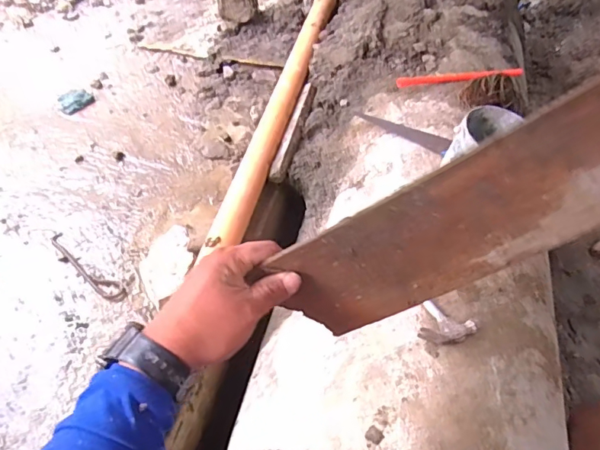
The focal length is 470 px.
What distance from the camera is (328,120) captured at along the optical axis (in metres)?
1.536

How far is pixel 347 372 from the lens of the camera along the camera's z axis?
2.903 feet

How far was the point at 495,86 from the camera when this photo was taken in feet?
4.450

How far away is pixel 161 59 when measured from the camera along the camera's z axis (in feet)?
6.043

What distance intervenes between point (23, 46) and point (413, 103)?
1560mm

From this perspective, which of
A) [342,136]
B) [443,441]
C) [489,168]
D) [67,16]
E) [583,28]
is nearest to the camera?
[489,168]

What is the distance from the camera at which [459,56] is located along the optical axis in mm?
1555

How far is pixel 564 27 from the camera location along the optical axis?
7.705 feet

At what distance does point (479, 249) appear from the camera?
0.392 metres

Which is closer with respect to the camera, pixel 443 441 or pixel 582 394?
pixel 443 441

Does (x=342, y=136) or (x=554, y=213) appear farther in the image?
(x=342, y=136)

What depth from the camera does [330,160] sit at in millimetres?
1406

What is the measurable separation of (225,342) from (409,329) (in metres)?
0.616

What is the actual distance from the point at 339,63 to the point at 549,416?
1.230m

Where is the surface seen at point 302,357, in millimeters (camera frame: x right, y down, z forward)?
(5, 269, 963)

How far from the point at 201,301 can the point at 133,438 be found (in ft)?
0.338

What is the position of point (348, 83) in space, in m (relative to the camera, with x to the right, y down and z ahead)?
(0.164, -0.473, 1.578)

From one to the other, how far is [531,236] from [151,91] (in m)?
1.580

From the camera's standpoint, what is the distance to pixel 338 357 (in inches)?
36.04

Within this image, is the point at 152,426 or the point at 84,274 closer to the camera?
the point at 152,426

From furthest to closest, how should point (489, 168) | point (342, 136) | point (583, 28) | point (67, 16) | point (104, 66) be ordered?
1. point (583, 28)
2. point (67, 16)
3. point (104, 66)
4. point (342, 136)
5. point (489, 168)

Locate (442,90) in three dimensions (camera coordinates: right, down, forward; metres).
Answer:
(0.431, -0.407, 1.410)

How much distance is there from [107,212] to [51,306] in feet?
0.986
